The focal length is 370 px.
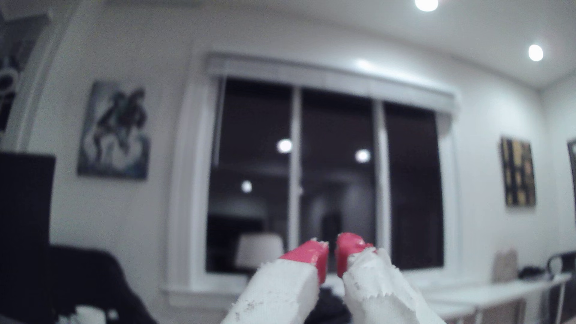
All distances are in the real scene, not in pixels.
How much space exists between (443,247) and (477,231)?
0.743 ft

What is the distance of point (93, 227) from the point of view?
1123 mm

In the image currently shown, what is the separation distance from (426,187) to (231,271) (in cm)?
92.7

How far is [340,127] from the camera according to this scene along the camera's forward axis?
1.536 m

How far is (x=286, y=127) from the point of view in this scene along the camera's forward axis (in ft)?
4.786

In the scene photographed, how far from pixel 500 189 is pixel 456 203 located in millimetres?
368

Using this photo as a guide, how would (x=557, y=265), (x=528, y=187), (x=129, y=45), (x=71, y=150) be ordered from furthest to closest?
(x=528, y=187), (x=557, y=265), (x=129, y=45), (x=71, y=150)

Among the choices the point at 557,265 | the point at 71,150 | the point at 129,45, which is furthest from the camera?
the point at 557,265

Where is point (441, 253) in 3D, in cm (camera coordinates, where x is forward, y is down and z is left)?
(155.8, 38.5, -63.8)

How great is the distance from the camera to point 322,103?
1538 mm

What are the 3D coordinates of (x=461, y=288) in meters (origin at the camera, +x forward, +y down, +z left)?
(1.534, 0.567, -0.758)

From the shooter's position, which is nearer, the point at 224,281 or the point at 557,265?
the point at 224,281

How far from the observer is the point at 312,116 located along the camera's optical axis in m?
1.510

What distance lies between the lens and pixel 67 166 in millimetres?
1130

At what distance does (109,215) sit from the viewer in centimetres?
115.2

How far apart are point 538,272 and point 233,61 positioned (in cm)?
184.3

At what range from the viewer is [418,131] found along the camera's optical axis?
1656 millimetres

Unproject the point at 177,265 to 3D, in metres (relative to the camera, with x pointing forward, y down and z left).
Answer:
(1.183, 0.333, 0.432)

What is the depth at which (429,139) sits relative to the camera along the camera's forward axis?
166.6cm

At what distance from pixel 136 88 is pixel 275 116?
1.900 feet

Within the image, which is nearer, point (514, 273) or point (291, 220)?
point (291, 220)

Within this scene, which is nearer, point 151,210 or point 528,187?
point 151,210

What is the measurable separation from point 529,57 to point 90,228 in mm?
2378
